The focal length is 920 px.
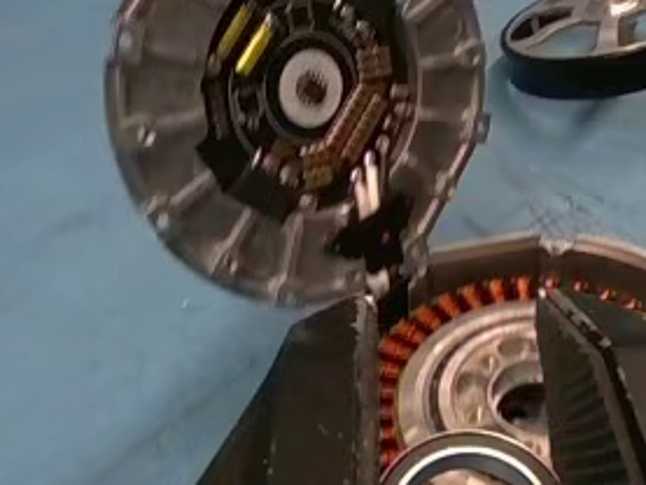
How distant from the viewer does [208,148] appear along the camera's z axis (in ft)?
0.613

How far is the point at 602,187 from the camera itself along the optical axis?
283mm

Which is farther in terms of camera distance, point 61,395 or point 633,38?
point 633,38

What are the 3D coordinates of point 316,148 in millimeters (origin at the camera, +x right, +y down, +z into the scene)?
(-2, -21, 202)

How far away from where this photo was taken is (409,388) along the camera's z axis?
19.3cm

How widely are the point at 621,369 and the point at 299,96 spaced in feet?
0.427

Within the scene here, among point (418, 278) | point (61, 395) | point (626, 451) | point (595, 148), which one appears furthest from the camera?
point (595, 148)

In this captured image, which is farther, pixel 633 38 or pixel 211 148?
pixel 633 38

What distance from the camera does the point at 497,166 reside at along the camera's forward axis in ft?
0.969

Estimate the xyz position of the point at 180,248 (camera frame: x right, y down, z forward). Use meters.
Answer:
(-0.028, 0.001, 0.184)

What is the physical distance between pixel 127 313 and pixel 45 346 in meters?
0.023

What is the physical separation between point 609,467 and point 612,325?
0.016 metres

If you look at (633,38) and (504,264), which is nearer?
(504,264)

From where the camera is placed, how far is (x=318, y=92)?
0.653ft

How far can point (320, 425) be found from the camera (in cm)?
7.7

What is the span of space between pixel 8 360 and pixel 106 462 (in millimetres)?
50

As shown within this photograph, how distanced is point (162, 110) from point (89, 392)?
0.095 metres

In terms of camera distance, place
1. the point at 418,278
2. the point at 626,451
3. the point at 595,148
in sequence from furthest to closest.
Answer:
the point at 595,148
the point at 418,278
the point at 626,451

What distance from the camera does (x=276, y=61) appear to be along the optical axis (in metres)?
0.192

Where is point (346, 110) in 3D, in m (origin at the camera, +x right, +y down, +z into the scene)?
(0.005, -0.029, 0.204)

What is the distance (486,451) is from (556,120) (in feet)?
0.553

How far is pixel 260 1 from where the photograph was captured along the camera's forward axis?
18.7 cm

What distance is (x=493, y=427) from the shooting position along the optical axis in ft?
0.598
